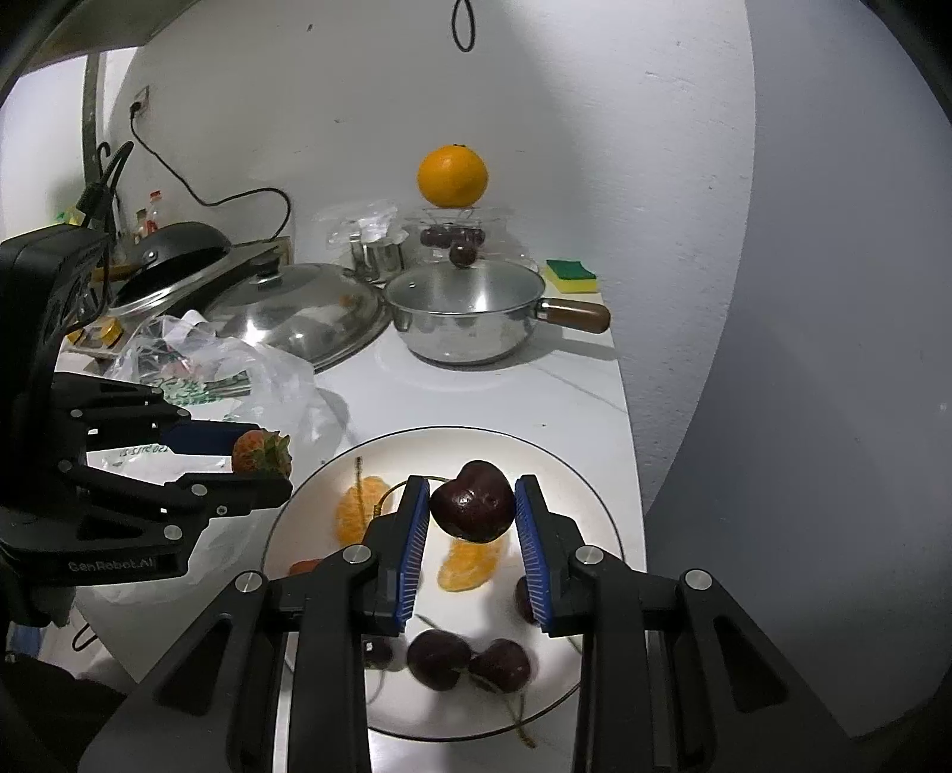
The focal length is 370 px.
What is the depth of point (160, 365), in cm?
32.5
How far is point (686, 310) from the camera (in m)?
0.571
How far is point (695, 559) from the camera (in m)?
0.375
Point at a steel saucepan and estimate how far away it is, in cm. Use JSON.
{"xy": [474, 315], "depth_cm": 30.9}
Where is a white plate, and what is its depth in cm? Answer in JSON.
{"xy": [415, 455], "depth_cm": 23.3}
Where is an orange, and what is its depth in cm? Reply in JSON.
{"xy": [451, 175], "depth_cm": 40.3}
